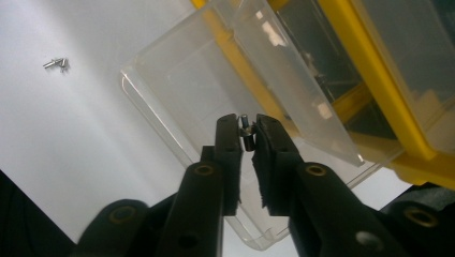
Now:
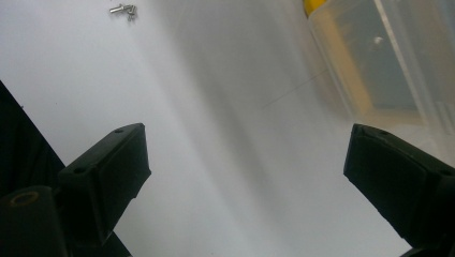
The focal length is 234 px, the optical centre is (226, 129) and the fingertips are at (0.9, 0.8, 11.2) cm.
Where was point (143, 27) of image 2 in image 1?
[76, 75]
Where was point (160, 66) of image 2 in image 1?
[95, 105]
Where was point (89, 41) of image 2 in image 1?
[32, 92]
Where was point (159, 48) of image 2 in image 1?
[92, 90]
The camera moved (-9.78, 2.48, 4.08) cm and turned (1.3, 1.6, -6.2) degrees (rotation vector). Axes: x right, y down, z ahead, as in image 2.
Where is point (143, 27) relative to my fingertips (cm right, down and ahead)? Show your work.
In image 1: (76, 75)
Lens distortion: small
With the camera's turn undone = (76, 75) rotated by (-1.3, -1.6, 6.2) degrees = (74, 63)
Shift in x = 74 - 143 = -69 px
Pixels from centre = 74 - 226 = -152 px
Depth = (focal length · move right - pixels from centre · move ahead) / shift = (234 · (-9.78) - (-152) · 4.08) / (-69) = (-2288.52 - (-620.16)) / (-69) = -1668.36 / (-69) = 24.2 cm
Right of the camera ≈ -8.7 cm
Down from the camera ≈ -10.7 cm
From the fingertips = (right, down, depth) - fingertips = (-8.7, -10.7, 24.2) - (0.9, 0.8, 11.2) = (-9.6, -11.5, 13.0) cm
Is that point where the fingertips would close? no
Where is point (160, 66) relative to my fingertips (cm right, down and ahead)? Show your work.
In image 1: (95, 105)
Lens distortion: small
With the camera's turn undone = (95, 105) rotated by (-1.3, -1.6, 6.2) degrees = (90, 95)
Shift in x = 90 - 160 = -70 px
Pixels from centre = 90 - 226 = -136 px
Depth = (focal length · move right - pixels from centre · move ahead) / shift = (234 · (-9.78) - (-136) · 4.08) / (-70) = (-2288.52 - (-554.88)) / (-70) = -1733.64 / (-70) = 24.8 cm
Right of the camera = (x - centre x) · depth / focal length = (160 - 226) · 24.8 / 234 = -7.0 cm
Down from the camera = (y - centre y) · depth / focal length = (66 - 129) · 24.8 / 234 = -6.7 cm
From the fingertips = (right, down, depth) - fingertips = (-7.0, -6.7, 24.8) - (0.9, 0.8, 11.2) = (-7.9, -7.5, 13.6) cm
Is that point where the fingertips would close? no
